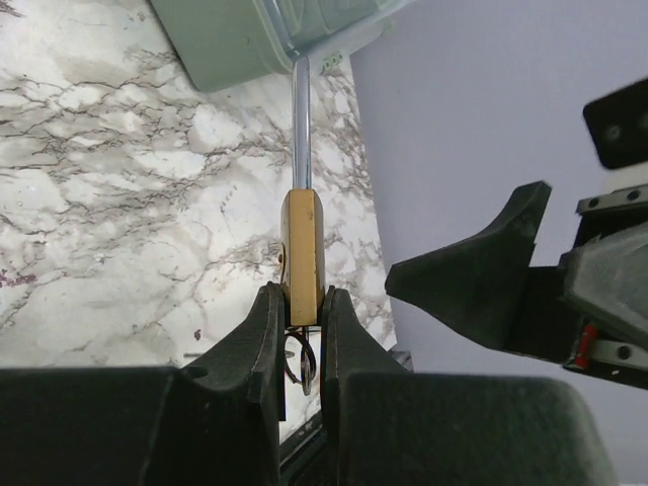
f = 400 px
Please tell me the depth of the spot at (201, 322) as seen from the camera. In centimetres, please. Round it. 35
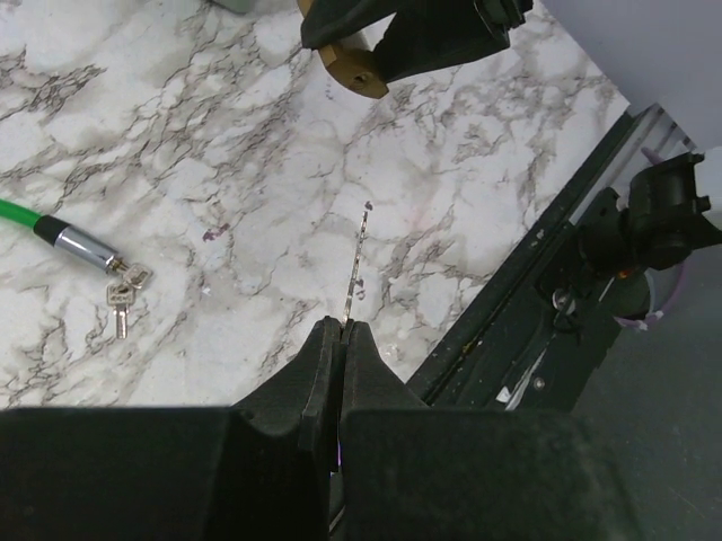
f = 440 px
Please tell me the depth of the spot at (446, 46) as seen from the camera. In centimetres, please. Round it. 25
